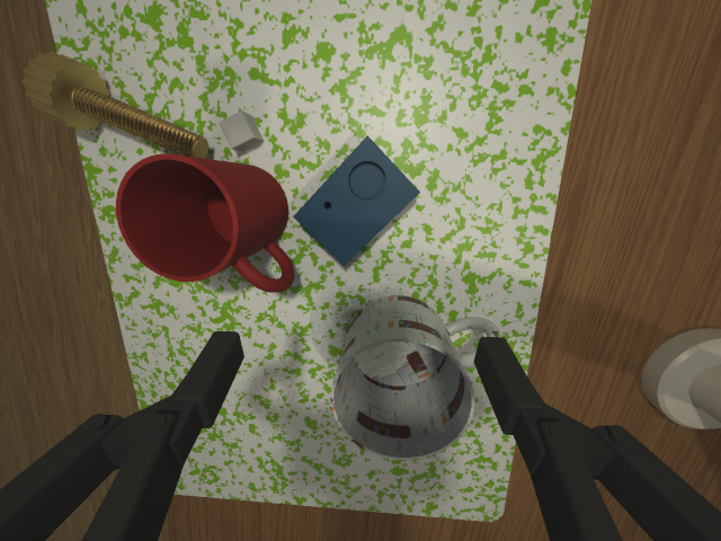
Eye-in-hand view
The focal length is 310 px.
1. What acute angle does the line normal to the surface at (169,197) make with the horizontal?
roughly 0 degrees
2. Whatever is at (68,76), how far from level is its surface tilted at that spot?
roughly 90 degrees
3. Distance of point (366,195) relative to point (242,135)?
roughly 0.105 metres
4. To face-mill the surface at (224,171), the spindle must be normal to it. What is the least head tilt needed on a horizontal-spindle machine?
roughly 0 degrees
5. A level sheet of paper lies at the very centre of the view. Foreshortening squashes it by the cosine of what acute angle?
roughly 16 degrees
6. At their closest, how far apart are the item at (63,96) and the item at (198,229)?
roughly 0.008 metres
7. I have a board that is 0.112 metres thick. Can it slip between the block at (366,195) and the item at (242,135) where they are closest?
no
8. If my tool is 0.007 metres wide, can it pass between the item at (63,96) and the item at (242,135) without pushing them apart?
yes
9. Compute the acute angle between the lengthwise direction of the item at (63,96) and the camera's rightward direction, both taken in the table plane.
roughly 23 degrees
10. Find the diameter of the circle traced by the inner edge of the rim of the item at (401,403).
roughly 0.093 metres
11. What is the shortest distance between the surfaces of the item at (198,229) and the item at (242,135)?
roughly 0.010 metres
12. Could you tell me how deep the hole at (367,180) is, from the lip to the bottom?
roughly 0.007 metres
